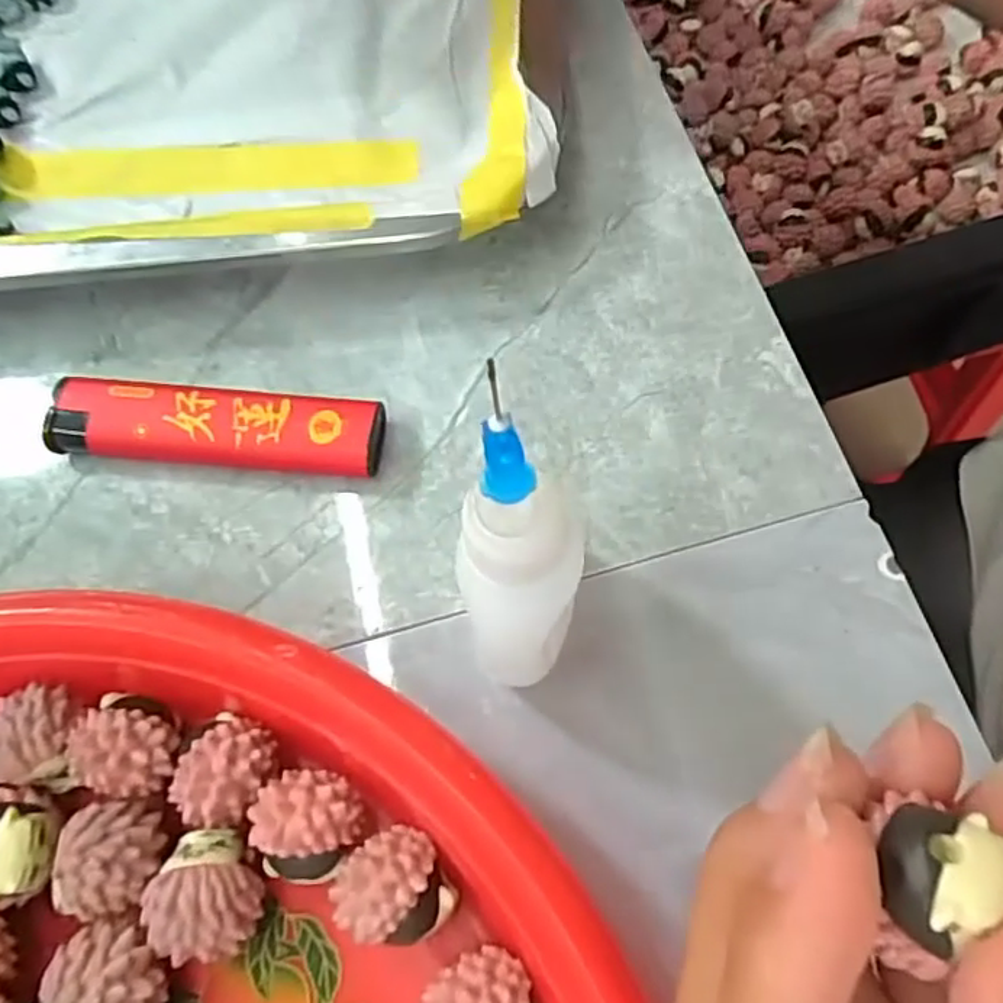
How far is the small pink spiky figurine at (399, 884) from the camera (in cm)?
14.5
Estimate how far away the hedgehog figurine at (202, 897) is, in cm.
14.7
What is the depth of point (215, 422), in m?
0.18
